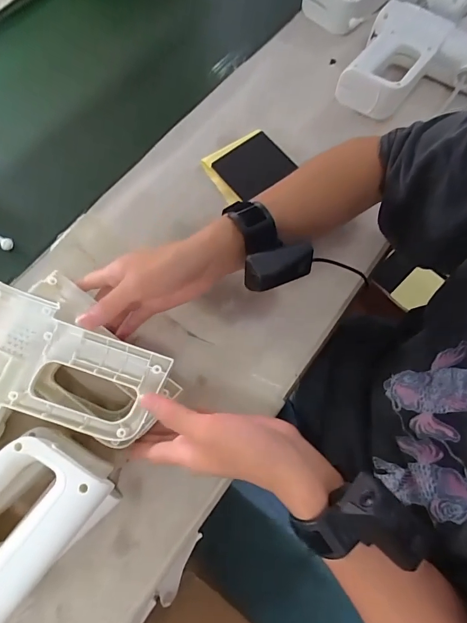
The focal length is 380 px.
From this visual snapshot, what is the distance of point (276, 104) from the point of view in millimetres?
583

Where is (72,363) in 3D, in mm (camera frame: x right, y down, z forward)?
(-147, 47, 343)

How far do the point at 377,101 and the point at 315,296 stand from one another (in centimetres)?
30.7

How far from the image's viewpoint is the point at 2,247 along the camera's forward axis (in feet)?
1.580

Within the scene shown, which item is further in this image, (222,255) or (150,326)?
(150,326)

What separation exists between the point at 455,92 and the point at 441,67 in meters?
0.041

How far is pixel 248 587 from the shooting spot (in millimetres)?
1013

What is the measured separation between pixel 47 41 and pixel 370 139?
0.700 meters

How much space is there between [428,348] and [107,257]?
0.394 metres

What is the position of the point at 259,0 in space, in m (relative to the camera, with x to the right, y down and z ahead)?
(0.068, -0.829, 1.012)

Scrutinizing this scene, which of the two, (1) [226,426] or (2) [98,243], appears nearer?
(1) [226,426]

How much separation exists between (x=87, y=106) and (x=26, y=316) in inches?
26.97

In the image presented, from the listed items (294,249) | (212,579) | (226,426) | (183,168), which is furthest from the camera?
(212,579)

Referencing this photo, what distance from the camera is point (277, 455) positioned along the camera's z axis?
0.902 feet

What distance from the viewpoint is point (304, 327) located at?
44.3cm

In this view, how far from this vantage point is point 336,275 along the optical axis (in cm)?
44.5

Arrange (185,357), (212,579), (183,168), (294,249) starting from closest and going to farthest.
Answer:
(294,249) → (185,357) → (183,168) → (212,579)

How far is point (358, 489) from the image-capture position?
0.251m

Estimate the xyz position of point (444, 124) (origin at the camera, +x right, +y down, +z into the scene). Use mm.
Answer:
(196, -174, 354)

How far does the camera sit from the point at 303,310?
1.460ft

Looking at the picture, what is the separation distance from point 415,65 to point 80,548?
72.7 cm

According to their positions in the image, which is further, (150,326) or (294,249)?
(150,326)

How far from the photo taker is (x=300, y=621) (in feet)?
3.230
